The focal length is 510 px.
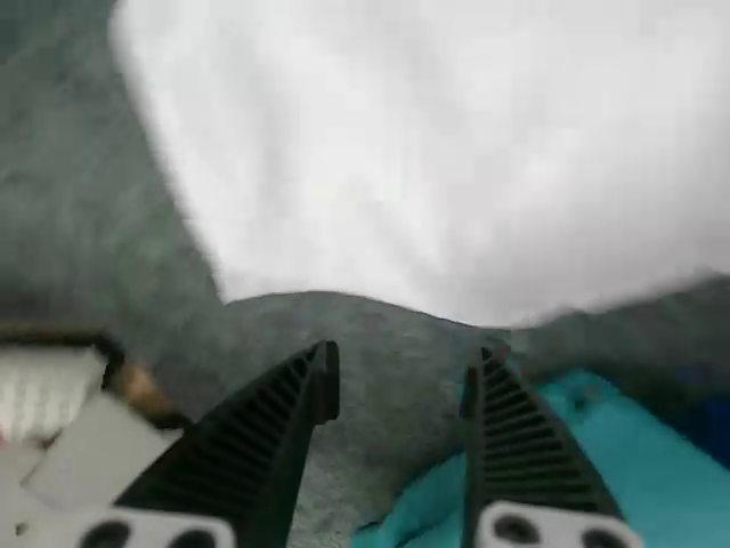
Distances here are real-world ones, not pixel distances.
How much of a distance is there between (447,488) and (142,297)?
0.148 m

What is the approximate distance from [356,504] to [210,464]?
189mm

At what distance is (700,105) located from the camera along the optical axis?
0.155 meters

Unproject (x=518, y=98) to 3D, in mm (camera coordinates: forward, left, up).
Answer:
(158, -44, 54)

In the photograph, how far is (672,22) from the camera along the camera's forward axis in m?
0.146

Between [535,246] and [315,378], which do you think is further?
[535,246]

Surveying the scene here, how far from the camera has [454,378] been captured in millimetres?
211

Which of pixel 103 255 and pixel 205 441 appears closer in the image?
pixel 205 441

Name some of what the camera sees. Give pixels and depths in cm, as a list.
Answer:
- teal shirt (639, 433): 17.7 cm
- white shirt (456, 148): 16.7 cm

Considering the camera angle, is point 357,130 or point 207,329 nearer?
point 357,130

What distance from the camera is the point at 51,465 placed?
0.680ft

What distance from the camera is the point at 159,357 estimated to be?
0.221m

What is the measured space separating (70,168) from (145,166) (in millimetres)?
28

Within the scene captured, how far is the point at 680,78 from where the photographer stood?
15.2cm

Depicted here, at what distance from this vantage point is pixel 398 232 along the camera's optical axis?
183 mm

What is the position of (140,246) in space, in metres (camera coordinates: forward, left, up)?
(0.195, 0.089, 0.011)

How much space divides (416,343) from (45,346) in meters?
0.162

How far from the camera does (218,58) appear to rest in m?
0.160
